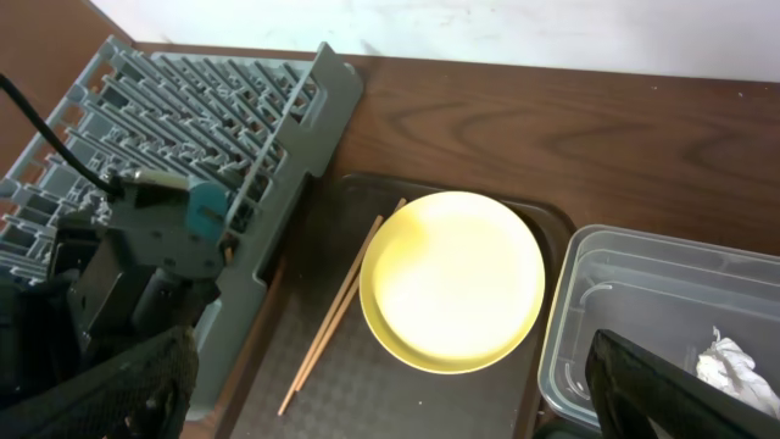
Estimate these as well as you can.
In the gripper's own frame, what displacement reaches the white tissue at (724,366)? right: 9.9 inches / down: 6.0 inches / forward: 5.9 inches
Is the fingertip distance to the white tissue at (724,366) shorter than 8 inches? no
